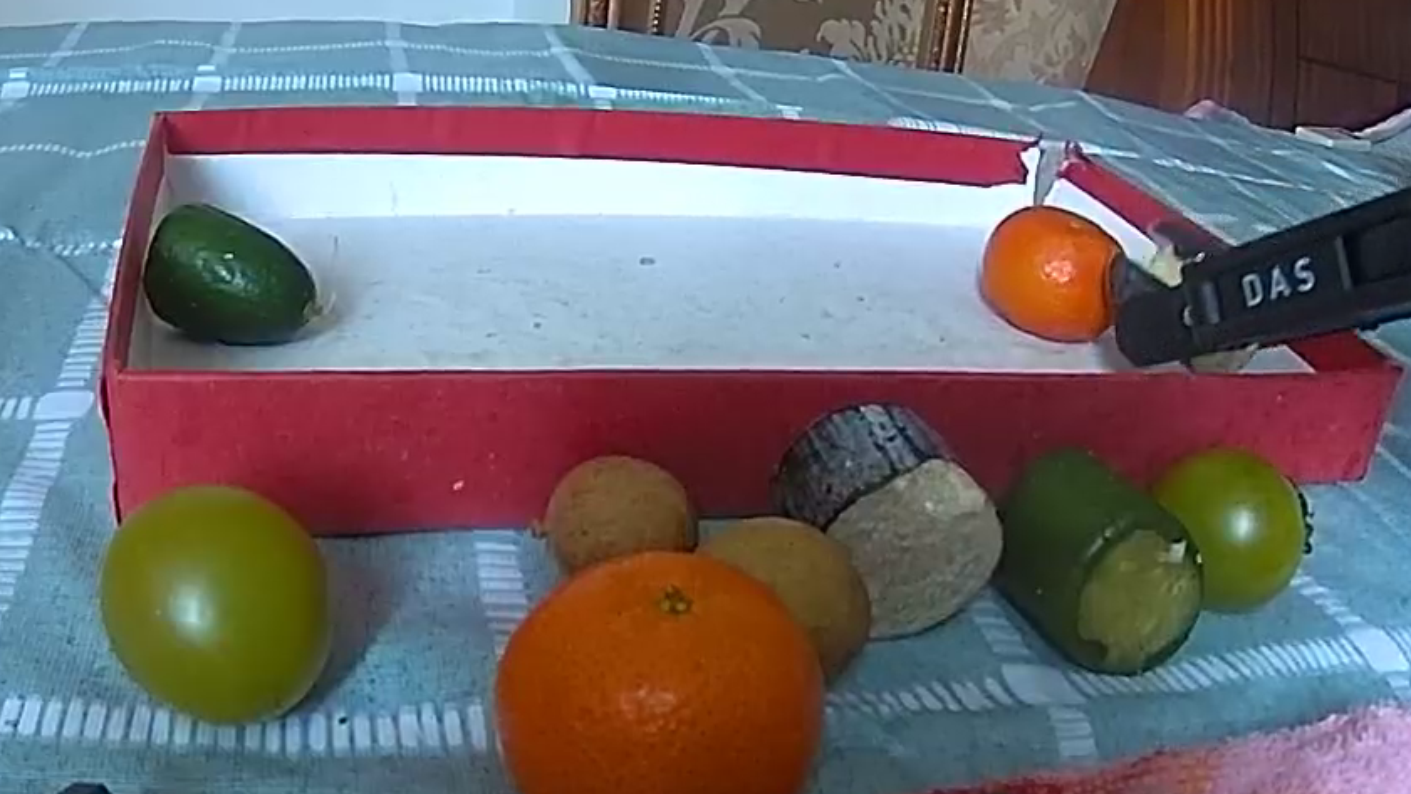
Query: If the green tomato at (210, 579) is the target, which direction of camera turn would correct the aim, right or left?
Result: Left.
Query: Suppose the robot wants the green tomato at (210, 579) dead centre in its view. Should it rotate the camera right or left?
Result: Left.
